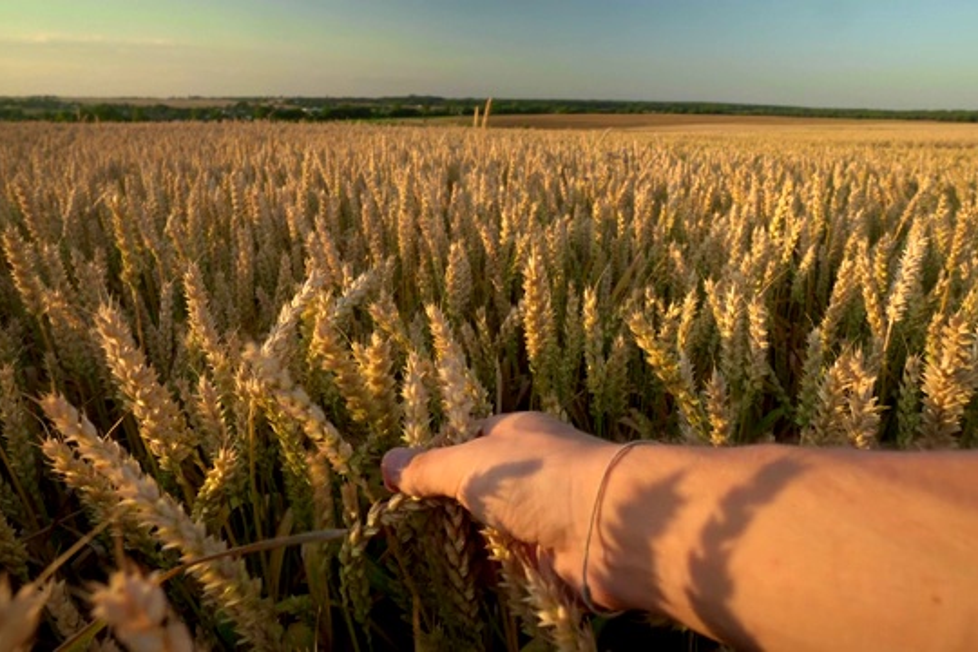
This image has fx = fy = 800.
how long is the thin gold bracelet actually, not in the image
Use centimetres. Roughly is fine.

6 cm

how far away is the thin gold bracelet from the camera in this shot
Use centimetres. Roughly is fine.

27 cm

